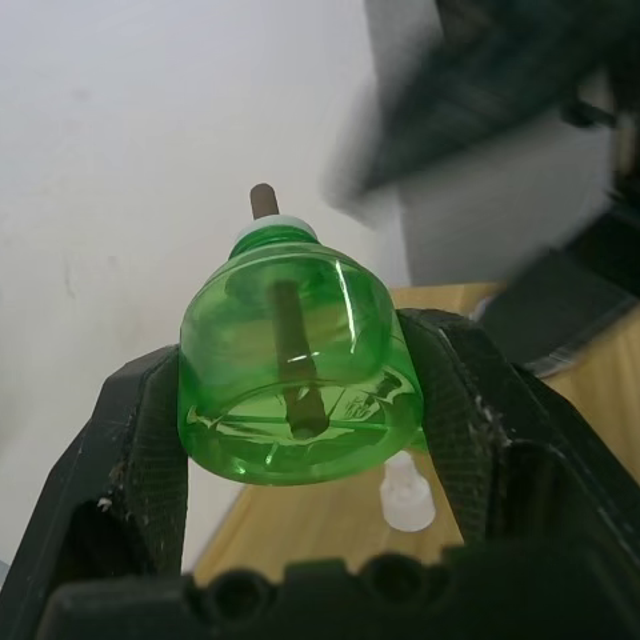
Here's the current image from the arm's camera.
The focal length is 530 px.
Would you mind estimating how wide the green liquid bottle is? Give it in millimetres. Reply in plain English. I'd estimate 41 millimetres.
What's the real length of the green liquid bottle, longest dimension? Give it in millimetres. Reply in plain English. 57 millimetres or so.
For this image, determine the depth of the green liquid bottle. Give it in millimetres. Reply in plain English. Estimated at 85 millimetres.
